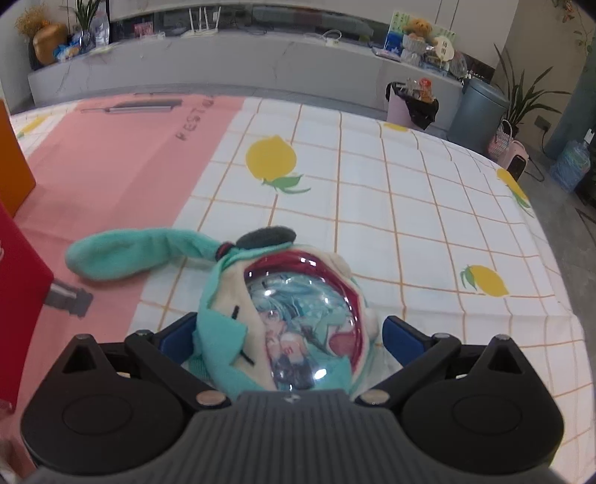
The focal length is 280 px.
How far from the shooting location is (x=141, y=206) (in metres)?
0.197

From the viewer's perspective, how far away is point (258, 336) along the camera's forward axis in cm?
10.9

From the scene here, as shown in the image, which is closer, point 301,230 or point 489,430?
point 489,430

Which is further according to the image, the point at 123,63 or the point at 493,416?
the point at 123,63

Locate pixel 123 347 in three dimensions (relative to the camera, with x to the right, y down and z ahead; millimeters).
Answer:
(-58, 33, 79)

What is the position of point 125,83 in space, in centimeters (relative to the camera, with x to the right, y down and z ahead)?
(-105.3, -105.0, 127.8)

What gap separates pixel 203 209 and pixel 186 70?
1.527 meters

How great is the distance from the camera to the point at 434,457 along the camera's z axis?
0.039 metres

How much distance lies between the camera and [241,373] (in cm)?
10.2

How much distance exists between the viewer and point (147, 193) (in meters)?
0.205

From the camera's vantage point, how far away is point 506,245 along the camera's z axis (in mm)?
221

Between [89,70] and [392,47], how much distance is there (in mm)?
1897

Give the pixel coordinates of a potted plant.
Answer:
(522, 93)

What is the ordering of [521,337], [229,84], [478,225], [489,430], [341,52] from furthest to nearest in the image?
[229,84], [341,52], [478,225], [521,337], [489,430]

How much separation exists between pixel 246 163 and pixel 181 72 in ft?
4.900

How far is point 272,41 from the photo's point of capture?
110.3cm

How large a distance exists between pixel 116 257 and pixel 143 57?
5.554 ft

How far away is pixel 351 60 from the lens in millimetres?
1140
